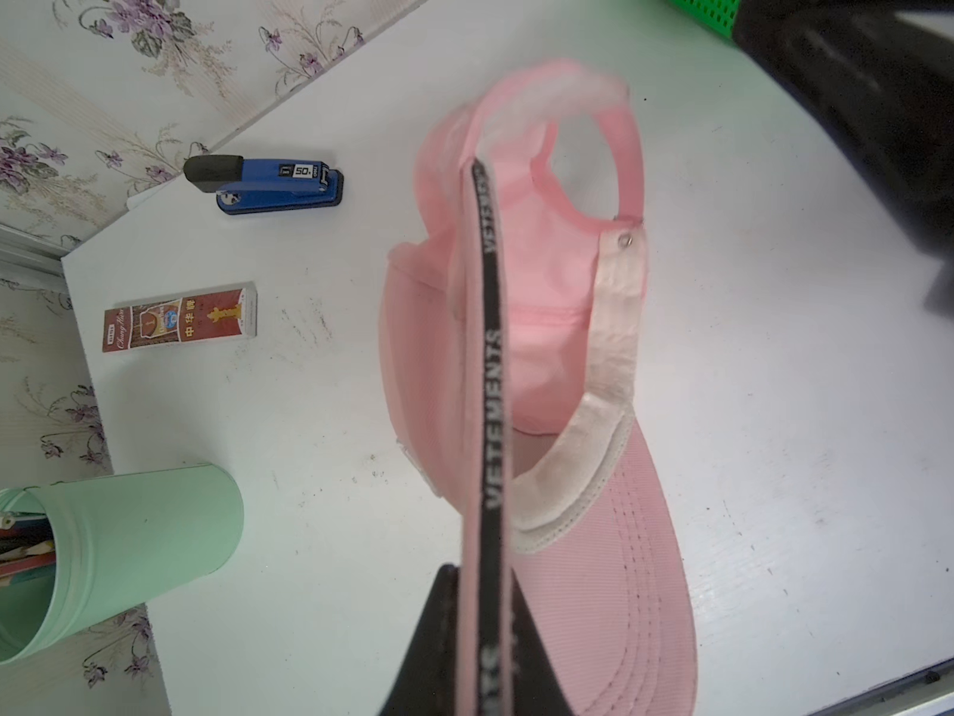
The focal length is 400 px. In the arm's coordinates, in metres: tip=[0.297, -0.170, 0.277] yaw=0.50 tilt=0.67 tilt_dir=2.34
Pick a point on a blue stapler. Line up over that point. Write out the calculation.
Blue stapler: at (272, 180)
Where the gripper would land: (541, 468)
Gap right in the image ≈ -0.259 m
Gap up in the image ≈ 0.264 m
Image right, in the arm's axes = (cos(yaw), sin(yaw)) = (cos(0.50), sin(0.50)) = (0.878, 0.479)
Image up, in the arm's axes = (-sin(yaw), cos(yaw)) = (-0.479, 0.878)
Move = gap right × image right + gap up × image up = -0.259 × (0.878, 0.479) + 0.264 × (-0.479, 0.878) = (-0.354, 0.108) m
Goal = tip + move = (0.297, -0.170) + (-0.354, 0.108) = (-0.057, -0.062) m
Distance to move = √((-0.354)² + 0.108²) = 0.370 m
Lined up before moving (within 0.02 m)? 0.370 ≥ 0.02, so no
